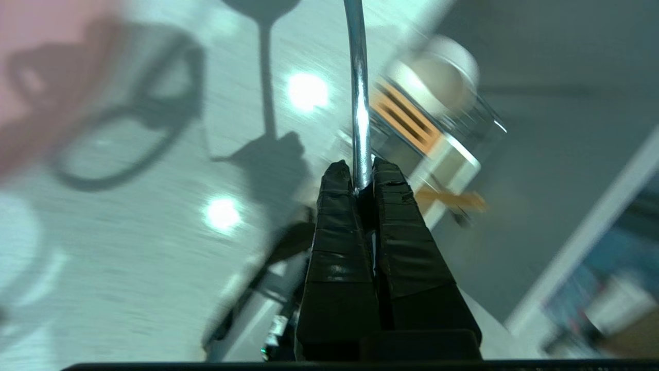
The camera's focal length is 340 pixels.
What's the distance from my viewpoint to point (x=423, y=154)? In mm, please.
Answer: roughly 558 mm
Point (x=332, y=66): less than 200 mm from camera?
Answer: no
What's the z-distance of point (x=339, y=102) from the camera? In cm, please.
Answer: roughly 45.4 cm
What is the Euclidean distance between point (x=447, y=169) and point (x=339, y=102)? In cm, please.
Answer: roughly 24.1 cm
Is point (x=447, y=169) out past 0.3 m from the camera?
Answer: yes
